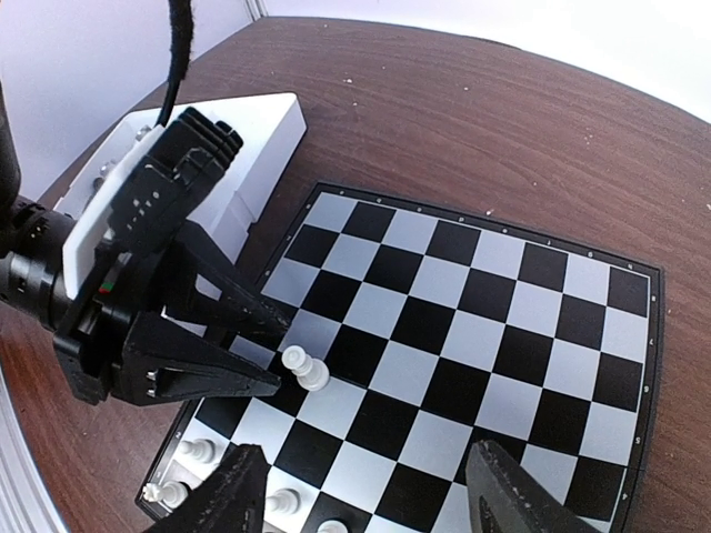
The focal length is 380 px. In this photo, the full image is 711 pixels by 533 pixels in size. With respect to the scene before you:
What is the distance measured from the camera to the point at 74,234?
10.9cm

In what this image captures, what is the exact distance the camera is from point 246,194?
29.2 centimetres

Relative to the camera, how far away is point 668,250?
0.230m

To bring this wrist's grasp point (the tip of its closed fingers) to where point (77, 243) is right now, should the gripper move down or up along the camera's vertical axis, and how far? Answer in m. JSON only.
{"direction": "up", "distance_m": 0.062}

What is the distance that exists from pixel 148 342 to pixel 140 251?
3.9cm

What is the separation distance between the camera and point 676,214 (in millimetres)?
245

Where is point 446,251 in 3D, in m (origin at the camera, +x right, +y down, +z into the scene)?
(0.056, -0.008, 0.247)

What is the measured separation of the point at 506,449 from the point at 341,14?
2.225 feet

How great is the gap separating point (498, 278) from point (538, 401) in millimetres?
82

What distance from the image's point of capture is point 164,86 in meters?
0.539

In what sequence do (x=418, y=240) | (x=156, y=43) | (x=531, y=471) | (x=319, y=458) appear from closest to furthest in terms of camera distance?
(x=531, y=471)
(x=319, y=458)
(x=418, y=240)
(x=156, y=43)

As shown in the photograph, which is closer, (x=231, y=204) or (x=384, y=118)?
(x=231, y=204)

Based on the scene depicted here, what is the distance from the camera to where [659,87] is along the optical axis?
33.2cm

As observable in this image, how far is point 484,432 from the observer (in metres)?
0.181

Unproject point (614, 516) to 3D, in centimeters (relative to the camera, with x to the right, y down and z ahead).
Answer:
(13.6, 13.6, 13.8)

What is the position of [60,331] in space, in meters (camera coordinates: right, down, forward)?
(-0.117, 0.027, 0.113)

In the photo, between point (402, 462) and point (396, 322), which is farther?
point (396, 322)

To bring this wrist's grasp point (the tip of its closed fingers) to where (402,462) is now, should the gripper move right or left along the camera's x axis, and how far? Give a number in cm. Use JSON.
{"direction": "right", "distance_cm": 2.0}

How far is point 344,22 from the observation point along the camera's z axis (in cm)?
53.3

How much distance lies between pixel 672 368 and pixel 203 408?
0.310 meters

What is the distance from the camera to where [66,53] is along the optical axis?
40.3cm

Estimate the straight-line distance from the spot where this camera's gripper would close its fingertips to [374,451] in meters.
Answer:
0.105

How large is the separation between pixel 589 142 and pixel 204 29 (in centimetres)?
68.4

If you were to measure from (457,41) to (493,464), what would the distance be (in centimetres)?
51.1

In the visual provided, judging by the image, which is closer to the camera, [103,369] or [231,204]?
[103,369]

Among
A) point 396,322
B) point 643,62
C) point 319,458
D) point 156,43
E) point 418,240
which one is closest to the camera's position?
point 319,458

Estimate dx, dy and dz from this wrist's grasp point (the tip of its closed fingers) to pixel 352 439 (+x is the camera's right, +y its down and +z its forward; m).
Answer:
(-0.006, 0.042, 0.099)
